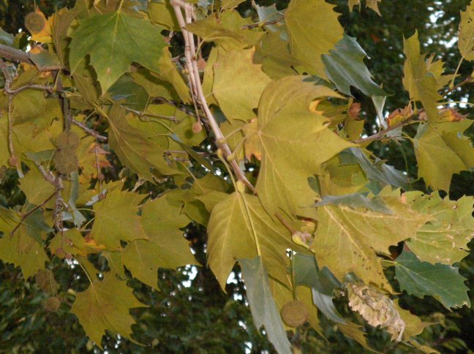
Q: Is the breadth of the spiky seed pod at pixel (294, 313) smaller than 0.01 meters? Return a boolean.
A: false
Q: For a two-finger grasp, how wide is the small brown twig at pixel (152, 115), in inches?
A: 0.2
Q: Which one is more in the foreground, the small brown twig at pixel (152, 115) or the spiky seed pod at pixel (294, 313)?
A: spiky seed pod
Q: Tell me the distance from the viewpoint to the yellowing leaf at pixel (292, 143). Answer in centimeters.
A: 89.9
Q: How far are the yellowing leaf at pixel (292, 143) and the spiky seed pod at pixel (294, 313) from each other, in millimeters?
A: 219
